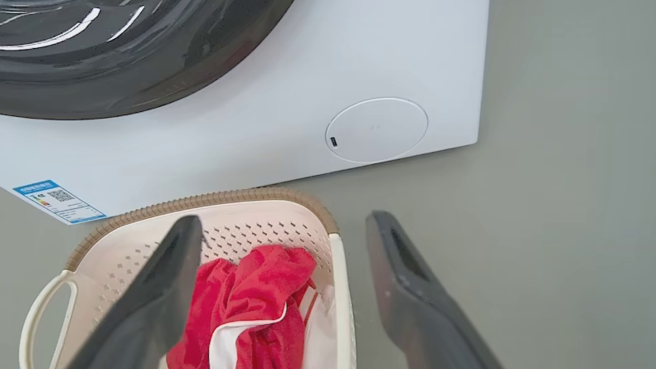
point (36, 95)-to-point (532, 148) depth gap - 0.139 m
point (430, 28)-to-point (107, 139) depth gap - 0.073 m
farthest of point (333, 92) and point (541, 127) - Point (541, 127)
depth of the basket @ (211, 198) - 0.397 m
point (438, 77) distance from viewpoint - 0.399 m
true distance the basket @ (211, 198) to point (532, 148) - 0.357 m
